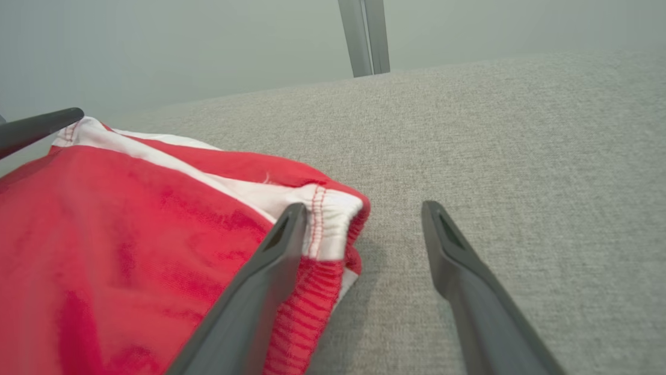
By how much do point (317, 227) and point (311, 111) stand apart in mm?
153

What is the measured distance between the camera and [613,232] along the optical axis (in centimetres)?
10.7

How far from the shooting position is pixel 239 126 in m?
0.24

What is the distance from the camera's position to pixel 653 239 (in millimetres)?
101

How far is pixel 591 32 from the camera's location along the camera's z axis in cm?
45.2

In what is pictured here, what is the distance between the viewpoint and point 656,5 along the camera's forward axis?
40.4 cm

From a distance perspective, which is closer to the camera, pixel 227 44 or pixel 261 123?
pixel 261 123

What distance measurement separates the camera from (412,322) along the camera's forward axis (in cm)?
10.1

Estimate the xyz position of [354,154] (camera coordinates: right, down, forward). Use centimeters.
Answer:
(1.3, -2.0, 17.8)

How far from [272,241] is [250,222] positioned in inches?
1.69

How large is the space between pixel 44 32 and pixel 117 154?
71.8 cm

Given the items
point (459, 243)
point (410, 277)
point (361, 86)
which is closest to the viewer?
point (459, 243)

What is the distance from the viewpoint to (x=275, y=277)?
0.08m

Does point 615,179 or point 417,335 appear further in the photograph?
point 615,179

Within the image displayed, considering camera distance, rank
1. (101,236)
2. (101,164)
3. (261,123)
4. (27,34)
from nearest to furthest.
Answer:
(101,236) < (101,164) < (261,123) < (27,34)

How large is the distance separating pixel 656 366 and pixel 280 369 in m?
0.11

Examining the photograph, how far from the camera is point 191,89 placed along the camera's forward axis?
2.189 feet

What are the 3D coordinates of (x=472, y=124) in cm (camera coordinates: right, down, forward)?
(8.6, -3.9, 17.8)

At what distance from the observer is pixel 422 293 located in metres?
0.11

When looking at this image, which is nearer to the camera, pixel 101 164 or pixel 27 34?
pixel 101 164

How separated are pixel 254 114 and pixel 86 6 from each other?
591 millimetres

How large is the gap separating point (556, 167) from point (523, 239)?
2.02 inches

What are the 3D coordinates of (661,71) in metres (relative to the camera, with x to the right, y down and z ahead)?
(0.232, -0.082, 0.184)
